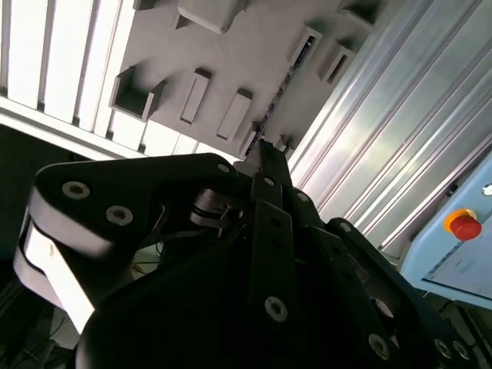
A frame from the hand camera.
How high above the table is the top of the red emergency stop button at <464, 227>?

57 millimeters

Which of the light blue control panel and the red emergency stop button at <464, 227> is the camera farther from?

the light blue control panel

